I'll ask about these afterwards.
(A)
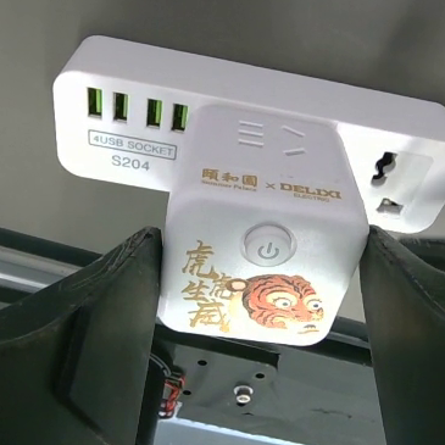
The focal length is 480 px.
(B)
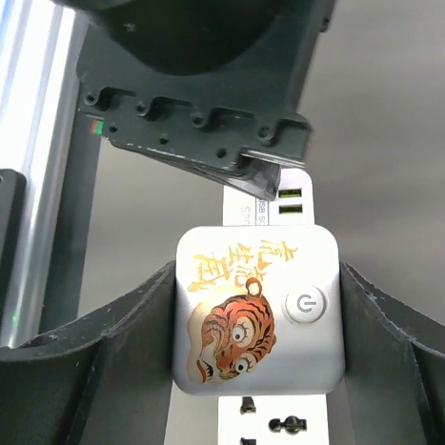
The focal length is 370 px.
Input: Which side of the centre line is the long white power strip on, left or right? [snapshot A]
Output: left
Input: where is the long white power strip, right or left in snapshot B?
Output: right
